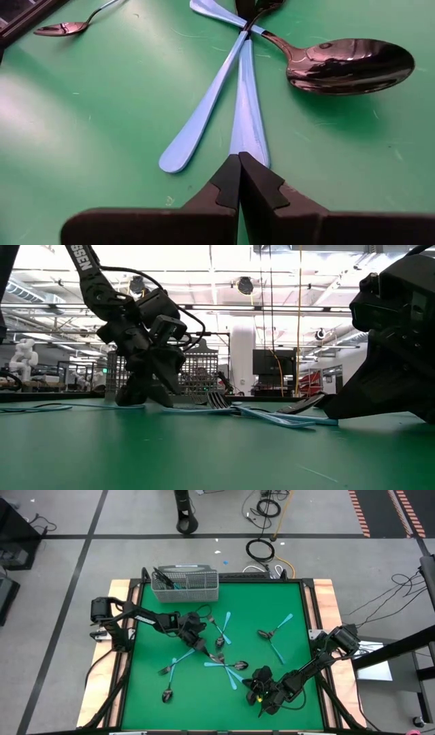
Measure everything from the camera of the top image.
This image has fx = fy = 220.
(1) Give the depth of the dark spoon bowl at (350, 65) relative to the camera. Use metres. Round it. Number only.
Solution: 0.10
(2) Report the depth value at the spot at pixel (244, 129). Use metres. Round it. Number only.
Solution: 0.13
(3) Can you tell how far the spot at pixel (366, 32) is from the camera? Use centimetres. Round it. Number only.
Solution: 13
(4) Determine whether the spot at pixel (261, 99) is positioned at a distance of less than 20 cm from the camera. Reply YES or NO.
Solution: YES
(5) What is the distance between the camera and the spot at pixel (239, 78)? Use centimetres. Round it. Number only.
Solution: 14
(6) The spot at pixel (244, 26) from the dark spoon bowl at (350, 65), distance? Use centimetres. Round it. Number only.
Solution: 9
